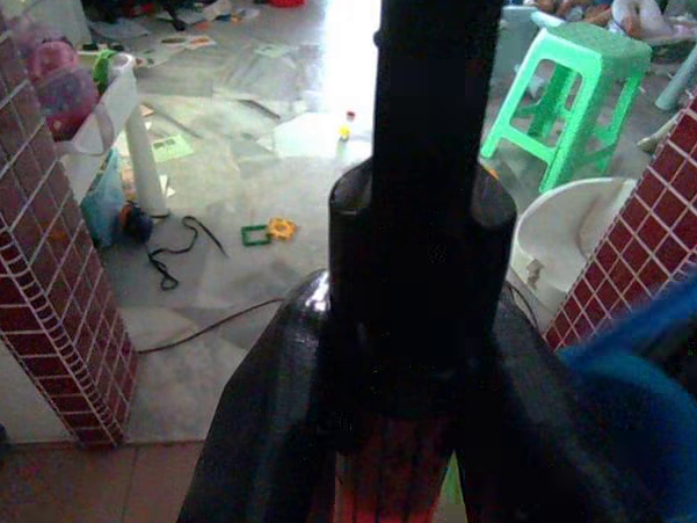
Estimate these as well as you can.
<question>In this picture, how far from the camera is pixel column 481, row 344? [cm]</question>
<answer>6.5 cm.</answer>
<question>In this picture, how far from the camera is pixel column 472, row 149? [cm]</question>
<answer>5.9 cm.</answer>
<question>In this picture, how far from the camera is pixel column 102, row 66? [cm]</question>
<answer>91.5 cm.</answer>
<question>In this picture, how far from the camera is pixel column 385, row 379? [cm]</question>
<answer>6.5 cm.</answer>
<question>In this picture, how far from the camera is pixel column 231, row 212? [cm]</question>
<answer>126.3 cm.</answer>
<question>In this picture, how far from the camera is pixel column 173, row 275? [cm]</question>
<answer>108.7 cm.</answer>
